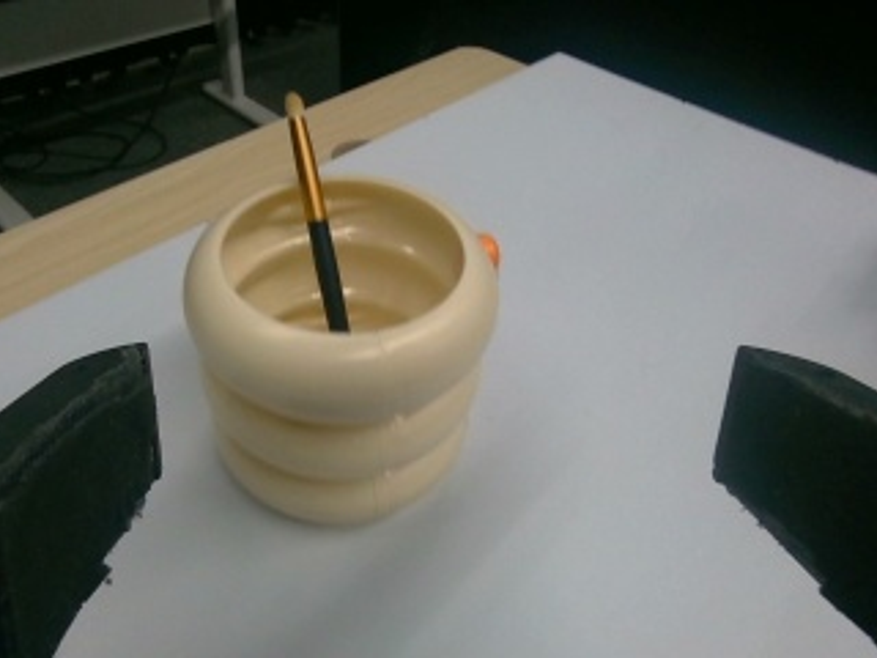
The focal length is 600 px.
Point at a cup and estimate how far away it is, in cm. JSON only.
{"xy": [343, 355], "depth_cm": 16.7}
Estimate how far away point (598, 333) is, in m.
0.315
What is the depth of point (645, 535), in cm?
23.9
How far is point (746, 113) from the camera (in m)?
0.617
